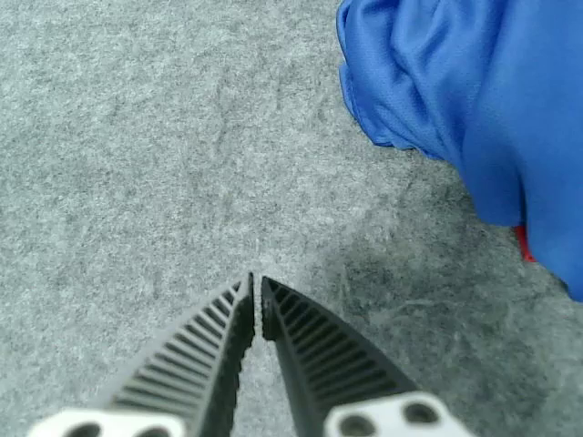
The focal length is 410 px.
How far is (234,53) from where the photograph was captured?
0.704 feet

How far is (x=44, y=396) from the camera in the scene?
0.564 ft

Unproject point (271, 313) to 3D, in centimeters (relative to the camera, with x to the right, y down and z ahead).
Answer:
(-0.5, 2.7, 11.9)

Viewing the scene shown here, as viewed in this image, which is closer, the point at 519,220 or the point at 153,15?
the point at 519,220

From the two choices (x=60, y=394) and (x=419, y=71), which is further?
(x=60, y=394)

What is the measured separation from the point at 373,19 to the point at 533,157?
0.231 ft

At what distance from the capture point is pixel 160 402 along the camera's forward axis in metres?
0.080

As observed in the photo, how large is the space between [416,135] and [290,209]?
0.062 m

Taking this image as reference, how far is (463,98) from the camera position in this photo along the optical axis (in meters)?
0.133

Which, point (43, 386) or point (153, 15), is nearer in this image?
point (43, 386)

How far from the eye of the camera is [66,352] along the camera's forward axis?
0.178 metres

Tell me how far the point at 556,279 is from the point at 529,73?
0.280 ft

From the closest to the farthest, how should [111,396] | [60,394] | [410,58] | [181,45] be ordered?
[111,396] < [410,58] < [60,394] < [181,45]

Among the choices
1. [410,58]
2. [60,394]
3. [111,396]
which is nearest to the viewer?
[111,396]

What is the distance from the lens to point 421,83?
13.7 cm

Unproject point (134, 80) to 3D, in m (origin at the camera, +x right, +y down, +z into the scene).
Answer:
(-0.082, -0.075, 0.219)

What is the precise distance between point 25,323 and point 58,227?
0.151ft

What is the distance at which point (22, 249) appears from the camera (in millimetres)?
199

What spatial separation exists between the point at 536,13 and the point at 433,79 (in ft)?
0.107

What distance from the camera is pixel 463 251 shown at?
16.9 cm

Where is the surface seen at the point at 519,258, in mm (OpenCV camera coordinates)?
(92, 15, 166)

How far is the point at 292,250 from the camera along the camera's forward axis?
0.176m

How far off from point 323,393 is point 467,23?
0.116 meters
